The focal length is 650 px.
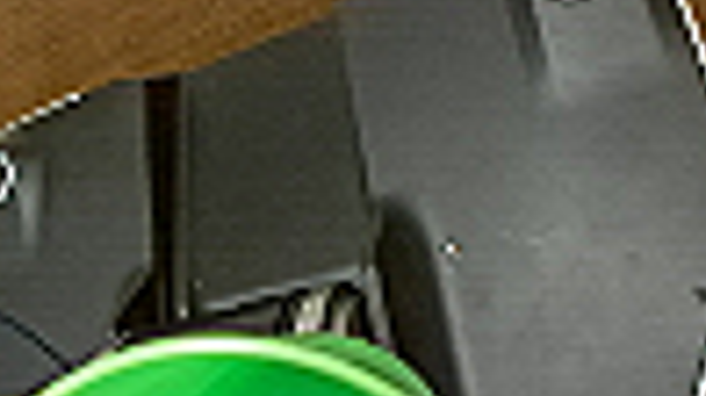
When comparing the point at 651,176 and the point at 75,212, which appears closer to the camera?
the point at 651,176

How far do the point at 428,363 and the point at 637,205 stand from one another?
16.0cm

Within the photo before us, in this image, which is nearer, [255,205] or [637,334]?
[637,334]

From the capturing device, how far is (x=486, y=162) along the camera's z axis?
0.43 m

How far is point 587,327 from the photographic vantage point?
0.38m

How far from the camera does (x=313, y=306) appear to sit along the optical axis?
38.2 centimetres

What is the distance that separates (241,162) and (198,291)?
114 mm

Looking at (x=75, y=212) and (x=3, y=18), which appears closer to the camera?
(x=75, y=212)

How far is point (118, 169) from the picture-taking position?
1.856ft

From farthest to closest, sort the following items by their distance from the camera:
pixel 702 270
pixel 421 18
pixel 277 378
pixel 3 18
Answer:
pixel 3 18 → pixel 421 18 → pixel 702 270 → pixel 277 378

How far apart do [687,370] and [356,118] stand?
0.29 meters

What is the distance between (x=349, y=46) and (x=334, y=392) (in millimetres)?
368

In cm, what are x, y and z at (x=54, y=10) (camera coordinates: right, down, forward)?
(-37.9, -23.8, 83.3)

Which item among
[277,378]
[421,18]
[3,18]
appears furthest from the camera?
[3,18]

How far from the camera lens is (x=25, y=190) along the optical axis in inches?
23.87

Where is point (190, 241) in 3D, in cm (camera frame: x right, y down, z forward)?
(-13.7, 3.7, 55.5)

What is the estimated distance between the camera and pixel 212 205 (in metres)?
0.56

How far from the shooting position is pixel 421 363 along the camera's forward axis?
0.41 meters

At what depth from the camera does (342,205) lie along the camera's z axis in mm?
496

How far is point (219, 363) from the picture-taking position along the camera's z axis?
0.15m

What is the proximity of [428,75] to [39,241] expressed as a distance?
376 millimetres

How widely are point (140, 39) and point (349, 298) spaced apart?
1.585 feet

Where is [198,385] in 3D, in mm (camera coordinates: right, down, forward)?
(-36, 44, 154)
